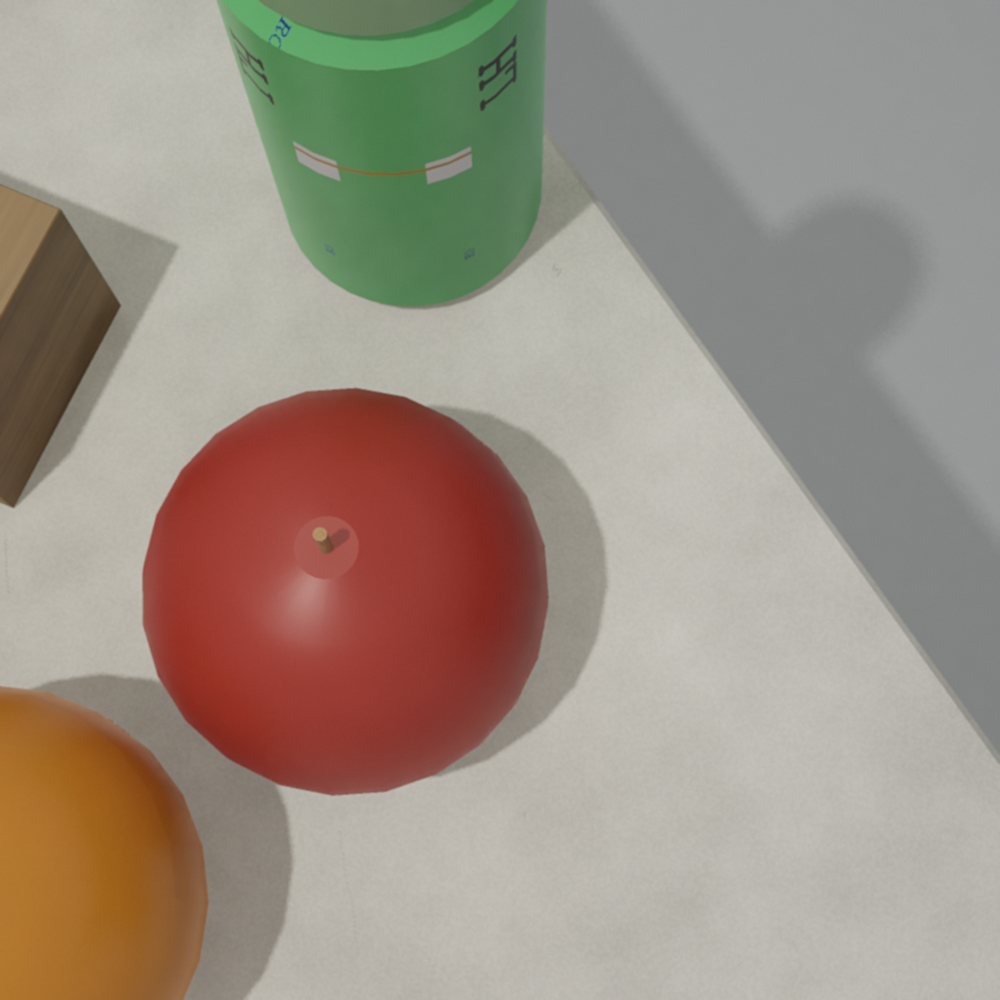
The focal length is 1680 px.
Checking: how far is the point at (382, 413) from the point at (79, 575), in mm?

99

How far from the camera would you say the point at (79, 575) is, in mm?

380

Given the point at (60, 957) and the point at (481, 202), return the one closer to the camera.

point at (60, 957)

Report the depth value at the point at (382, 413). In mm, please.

322

